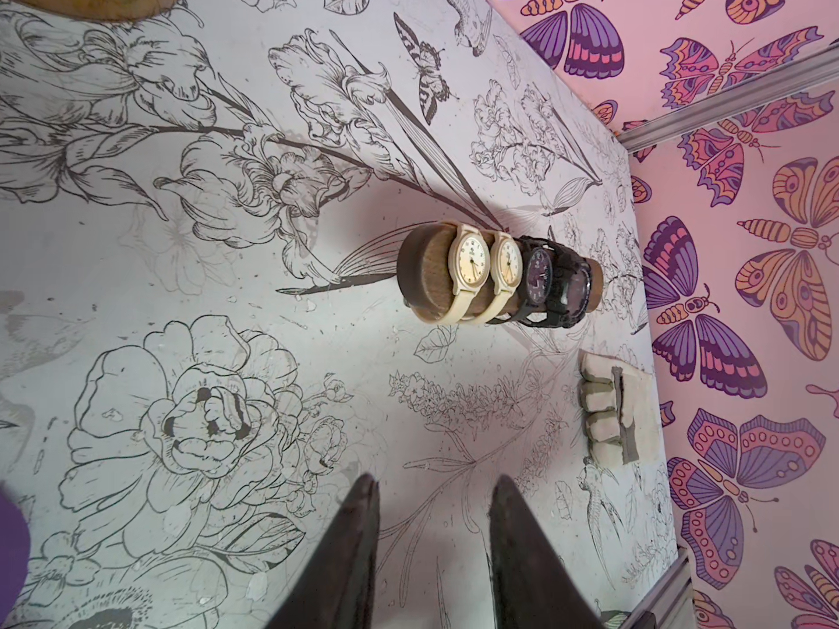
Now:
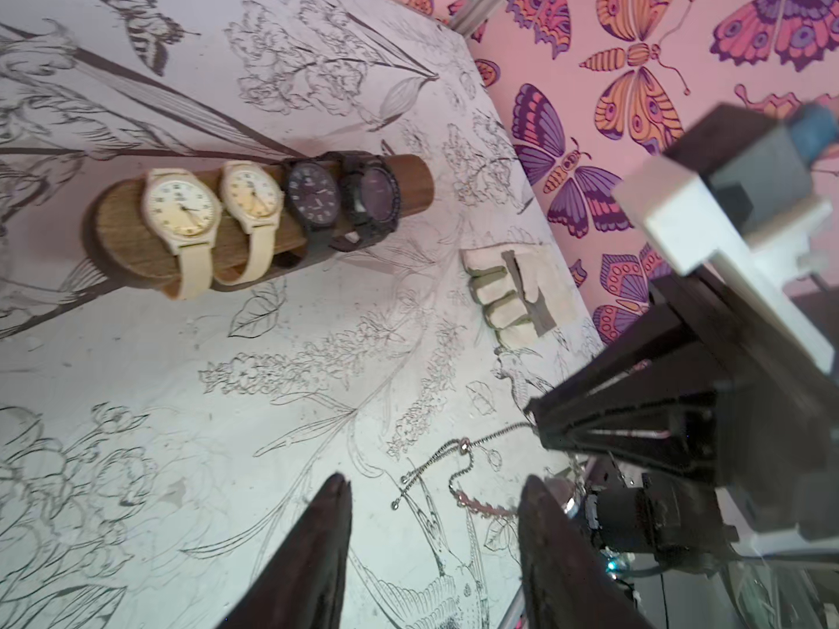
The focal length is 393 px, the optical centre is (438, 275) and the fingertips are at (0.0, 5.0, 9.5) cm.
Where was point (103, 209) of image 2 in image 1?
[430, 244]
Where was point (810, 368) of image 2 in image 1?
out of view
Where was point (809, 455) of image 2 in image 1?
out of view
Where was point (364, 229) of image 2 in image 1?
[556, 316]
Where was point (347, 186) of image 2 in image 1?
[560, 278]
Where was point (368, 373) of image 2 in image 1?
[491, 433]
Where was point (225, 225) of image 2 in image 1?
[484, 281]
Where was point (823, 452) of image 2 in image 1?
out of view
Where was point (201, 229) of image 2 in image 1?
[475, 281]
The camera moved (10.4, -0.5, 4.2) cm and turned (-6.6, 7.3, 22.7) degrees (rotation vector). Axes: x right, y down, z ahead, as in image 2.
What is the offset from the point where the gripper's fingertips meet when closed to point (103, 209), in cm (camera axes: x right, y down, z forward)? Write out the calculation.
Match in image 1: (430, 244)
Lens distortion: small
Without the rotation = (430, 244) rotated by (6.6, -7.3, -22.7) degrees = (359, 214)
Shift in x = 359 - 103 = 256 px
Pixels from centre = 359 - 438 = -79 px
Depth = (focal length · move right - pixels from centre · move ahead) / shift = (393 · 10.4 - (-79) · 4.2) / 256 = (4087.2 - (-331.8)) / 256 = 4419 / 256 = 17.3 cm
Right of the camera ≈ -14.8 cm
Down from the camera ≈ -2.7 cm
From the fingertips = (right, down, depth) - fingertips = (-14.8, -2.7, 17.3) - (0.0, 5.0, 9.5) = (-14.8, -7.7, 7.8) cm
Between the fingers? no
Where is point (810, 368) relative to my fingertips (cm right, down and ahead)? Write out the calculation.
Match in image 1: out of view, so can't triangulate
Depth by eye ≈ 14.4 cm
Right of the camera ≈ 13.7 cm
Down from the camera ≈ 3.2 cm
From the fingertips = (right, down, depth) - fingertips = (13.7, 3.2, 14.4) - (0.0, 5.0, 9.5) = (13.7, -1.8, 4.9) cm
Between the fingers? no
